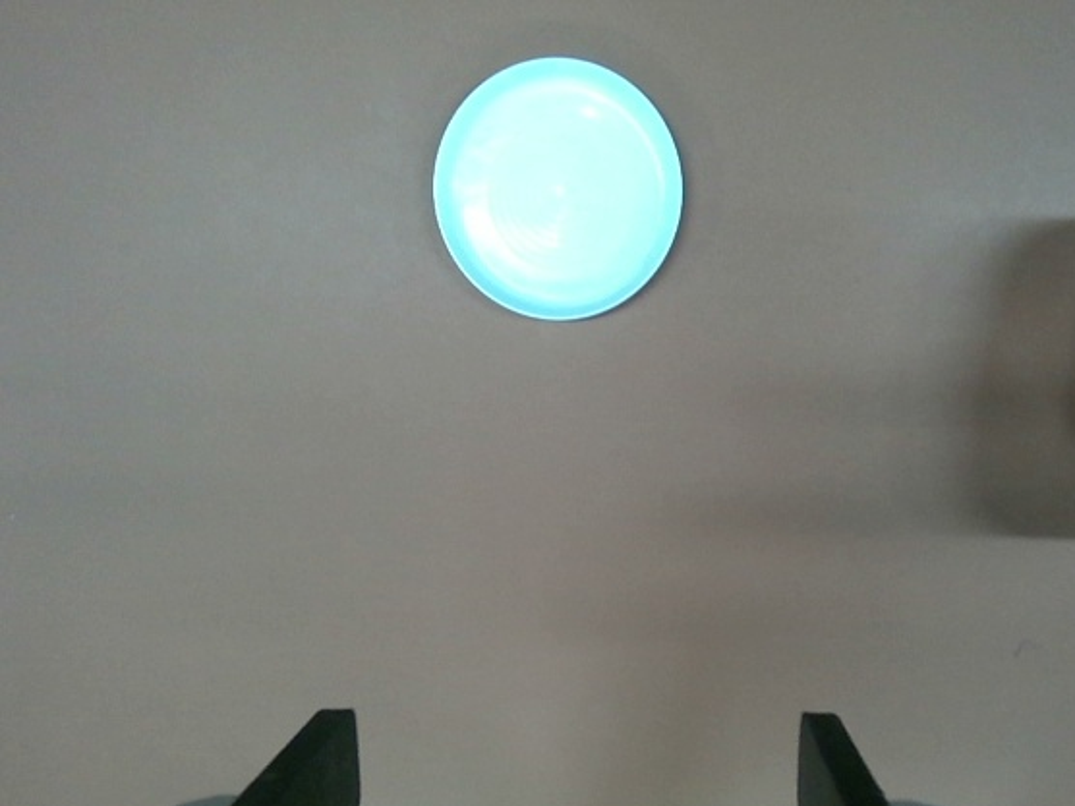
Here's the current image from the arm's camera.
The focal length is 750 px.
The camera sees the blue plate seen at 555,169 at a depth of 56.0 centimeters.
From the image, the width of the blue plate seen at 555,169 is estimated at 18.4 centimeters.
